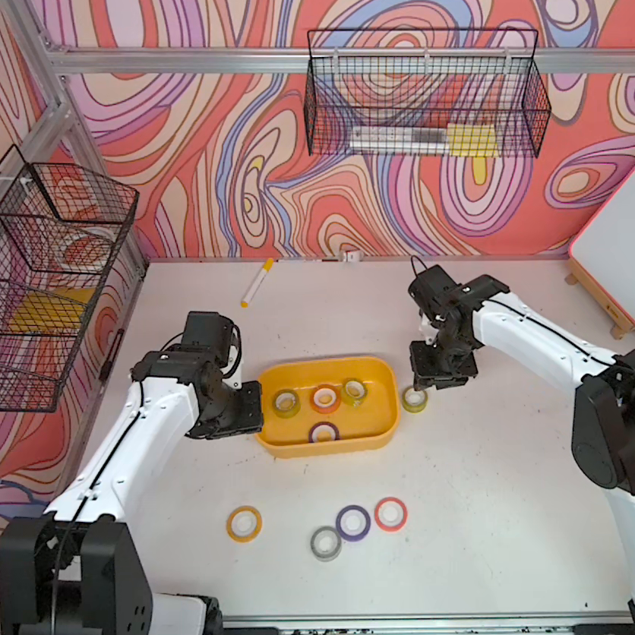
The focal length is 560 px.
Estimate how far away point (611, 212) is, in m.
1.111
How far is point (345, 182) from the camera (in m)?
1.117
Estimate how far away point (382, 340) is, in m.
1.091
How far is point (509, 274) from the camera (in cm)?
118.5
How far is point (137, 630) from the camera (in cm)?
44.7
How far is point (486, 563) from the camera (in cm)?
83.1
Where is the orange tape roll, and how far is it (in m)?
(244, 523), 0.868 m
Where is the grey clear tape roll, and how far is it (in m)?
(325, 542), 0.845 m
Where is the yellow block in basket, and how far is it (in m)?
(42, 312), 0.730 m
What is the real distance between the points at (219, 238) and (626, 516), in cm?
95.5
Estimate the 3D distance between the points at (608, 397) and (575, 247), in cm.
66.0
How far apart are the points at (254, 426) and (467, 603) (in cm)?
39.5
